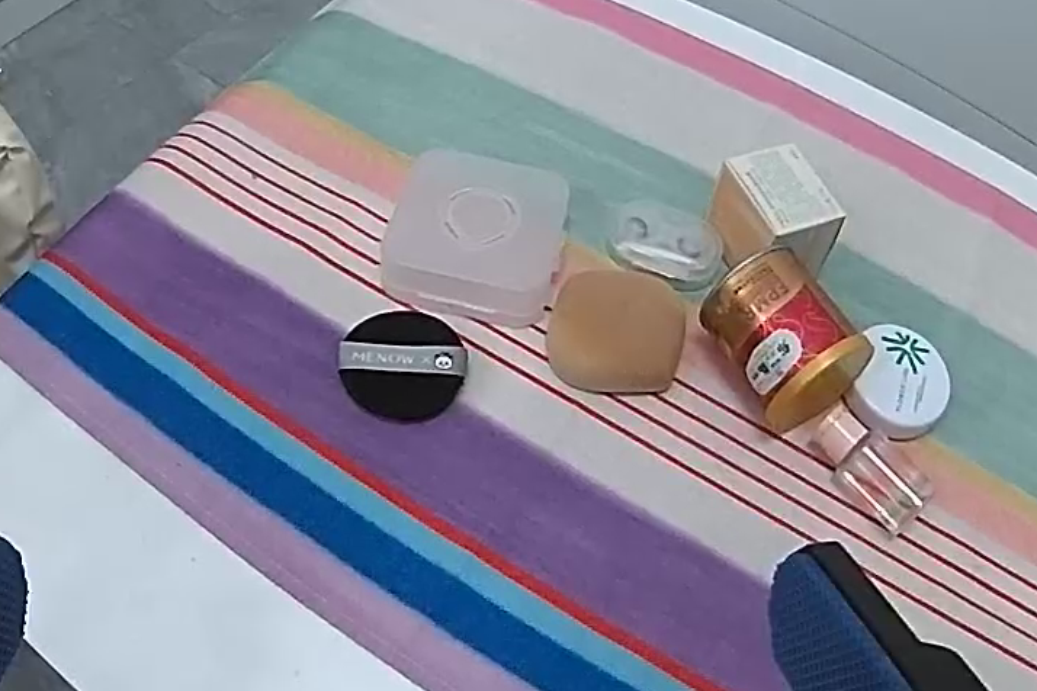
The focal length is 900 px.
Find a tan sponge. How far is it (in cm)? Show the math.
Location: (616, 331)
Edges: (547, 319), (684, 346)
Apparent size = sqrt((684 - 547)**2 + (346 - 319)**2) = 140 px
Actual size ~ 6.3 cm
Distance = focal length * actual size / apparent size = 900 * 6.3 / 140 = 40.5 cm
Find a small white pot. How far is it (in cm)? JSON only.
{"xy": [902, 378], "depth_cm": 36.6}
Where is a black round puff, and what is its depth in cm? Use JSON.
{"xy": [403, 362], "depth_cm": 38.2}
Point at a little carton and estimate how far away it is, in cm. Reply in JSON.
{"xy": [780, 201], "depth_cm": 38.5}
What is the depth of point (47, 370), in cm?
40.1
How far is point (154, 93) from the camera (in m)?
1.21
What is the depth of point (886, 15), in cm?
106.5
